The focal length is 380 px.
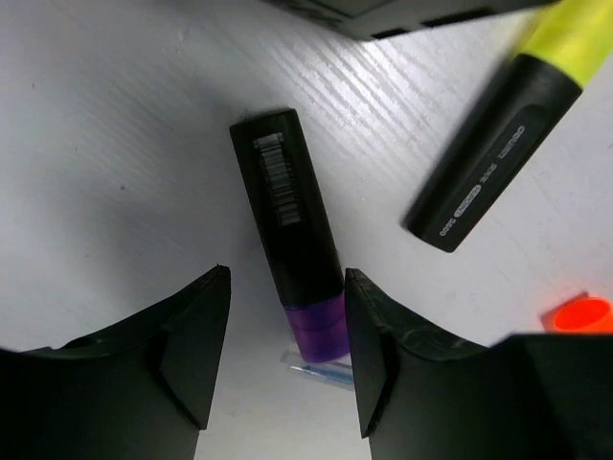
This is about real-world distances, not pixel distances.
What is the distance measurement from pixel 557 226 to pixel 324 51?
129mm

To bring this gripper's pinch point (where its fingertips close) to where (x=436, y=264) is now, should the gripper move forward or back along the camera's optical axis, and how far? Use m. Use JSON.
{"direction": "forward", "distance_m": 0.019}

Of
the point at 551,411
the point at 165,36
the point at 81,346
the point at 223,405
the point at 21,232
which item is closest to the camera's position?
the point at 551,411

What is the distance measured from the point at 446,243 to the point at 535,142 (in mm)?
48

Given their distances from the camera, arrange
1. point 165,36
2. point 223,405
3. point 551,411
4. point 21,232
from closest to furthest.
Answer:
point 551,411 < point 165,36 < point 21,232 < point 223,405

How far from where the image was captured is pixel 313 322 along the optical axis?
0.508ft

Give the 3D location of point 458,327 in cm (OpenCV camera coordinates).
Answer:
(7.9, 4.6, 18.5)

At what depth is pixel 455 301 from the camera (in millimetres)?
178

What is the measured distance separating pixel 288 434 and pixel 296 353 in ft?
0.189

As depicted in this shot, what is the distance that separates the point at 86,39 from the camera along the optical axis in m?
0.120

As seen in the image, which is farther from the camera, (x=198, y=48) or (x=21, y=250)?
(x=21, y=250)

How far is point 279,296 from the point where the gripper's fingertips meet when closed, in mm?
12

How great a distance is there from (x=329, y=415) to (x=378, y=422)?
0.422 feet

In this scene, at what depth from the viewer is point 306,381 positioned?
18.9cm

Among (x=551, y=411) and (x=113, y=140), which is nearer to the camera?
(x=551, y=411)

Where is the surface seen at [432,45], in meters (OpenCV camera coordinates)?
(0.047, -0.066, 0.132)

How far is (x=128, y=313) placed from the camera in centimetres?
16.2

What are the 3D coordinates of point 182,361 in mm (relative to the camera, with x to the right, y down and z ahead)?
(-28, 31, 91)

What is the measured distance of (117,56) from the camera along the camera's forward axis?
123 mm

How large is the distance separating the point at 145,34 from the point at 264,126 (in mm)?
48

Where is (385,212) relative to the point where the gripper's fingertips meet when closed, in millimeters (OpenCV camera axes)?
(41, -26, 6)

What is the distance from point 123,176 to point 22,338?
9.0cm

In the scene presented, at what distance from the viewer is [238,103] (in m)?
0.133

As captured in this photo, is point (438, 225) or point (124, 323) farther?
point (438, 225)

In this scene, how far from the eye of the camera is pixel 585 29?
119 millimetres

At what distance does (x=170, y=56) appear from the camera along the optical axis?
0.408ft

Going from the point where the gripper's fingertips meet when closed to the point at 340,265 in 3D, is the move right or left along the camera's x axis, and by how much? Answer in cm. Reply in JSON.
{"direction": "right", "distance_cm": 2.2}
